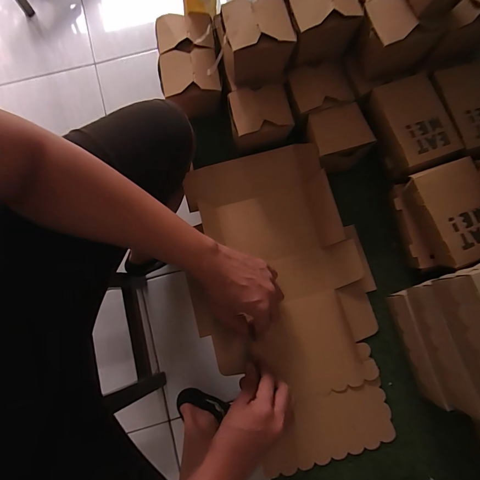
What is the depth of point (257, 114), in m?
0.522
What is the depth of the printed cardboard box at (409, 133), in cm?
52.9
